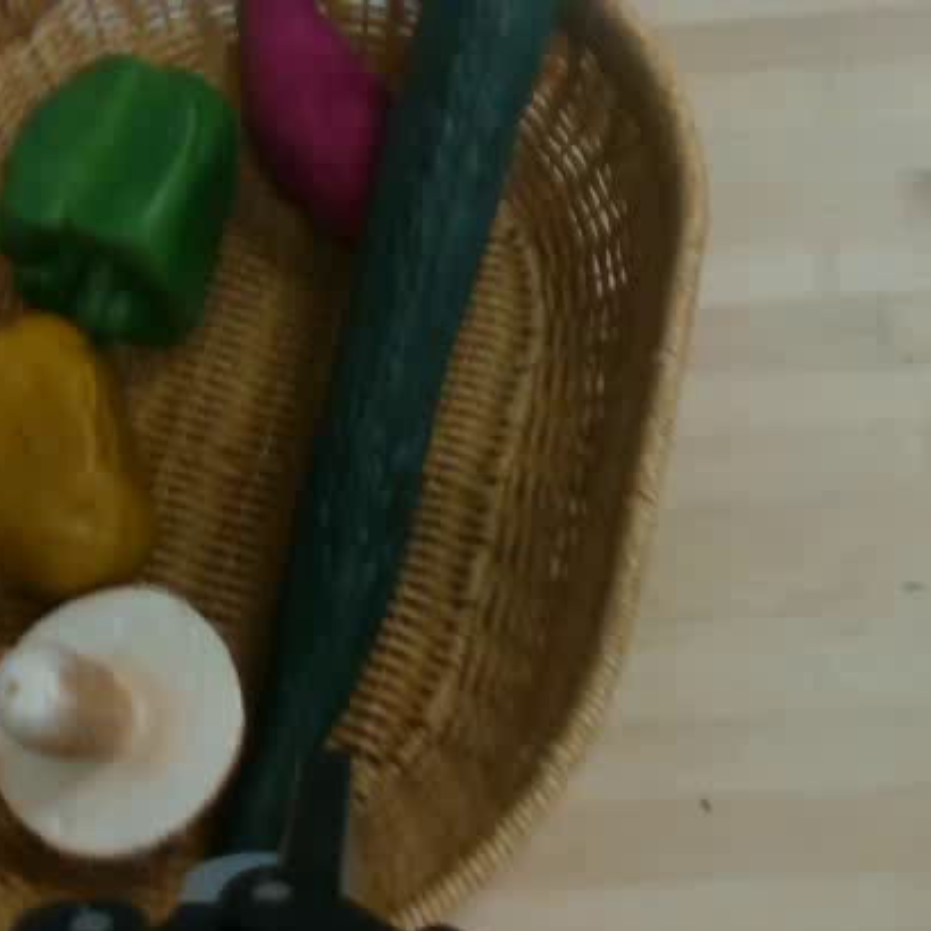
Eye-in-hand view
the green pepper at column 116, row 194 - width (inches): 2.8
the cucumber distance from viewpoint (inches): 15.9
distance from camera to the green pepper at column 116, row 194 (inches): 16.7
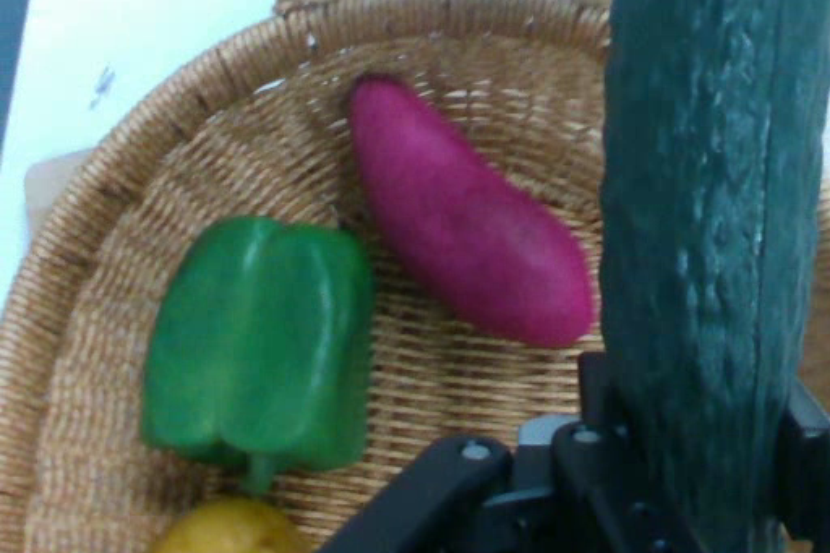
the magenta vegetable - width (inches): 1.7
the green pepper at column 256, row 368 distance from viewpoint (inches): 11.6
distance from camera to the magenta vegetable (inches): 12.3
